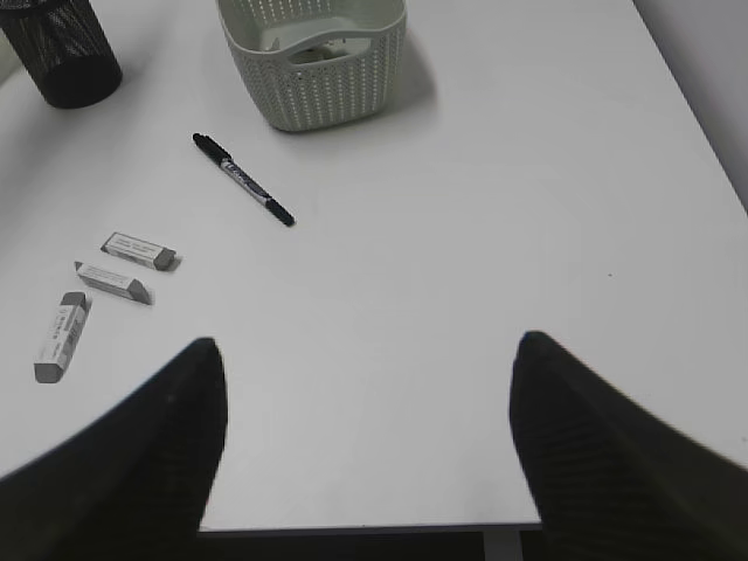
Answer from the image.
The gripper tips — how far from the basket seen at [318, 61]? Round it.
40 cm.
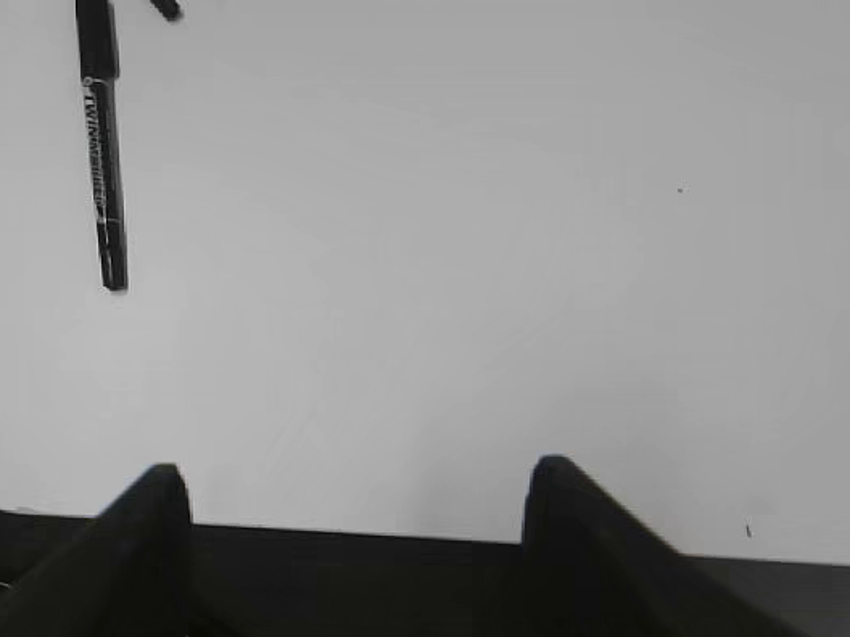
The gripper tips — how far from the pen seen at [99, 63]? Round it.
29 cm.
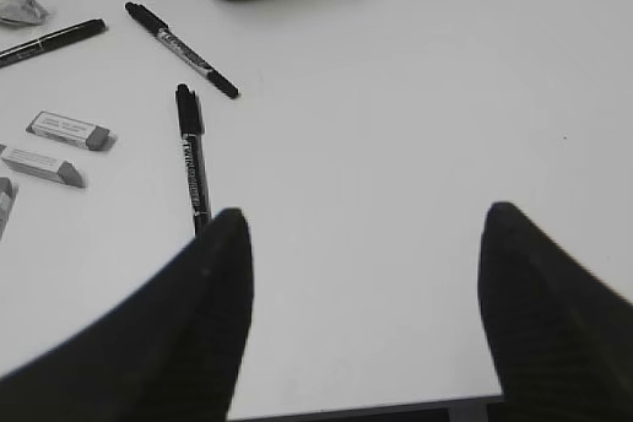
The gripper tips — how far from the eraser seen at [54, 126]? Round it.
38 cm.
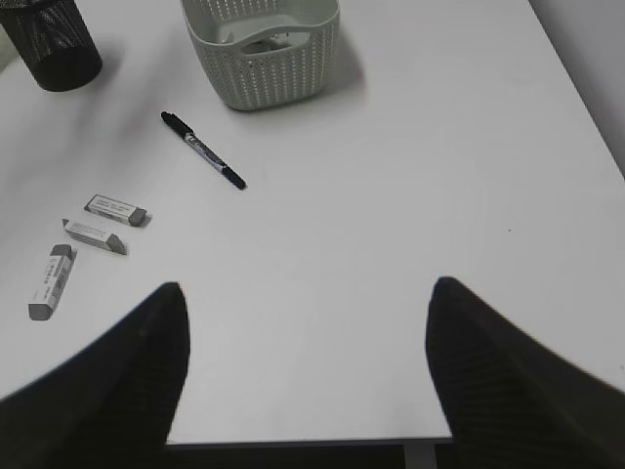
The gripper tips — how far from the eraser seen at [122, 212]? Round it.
35 cm.
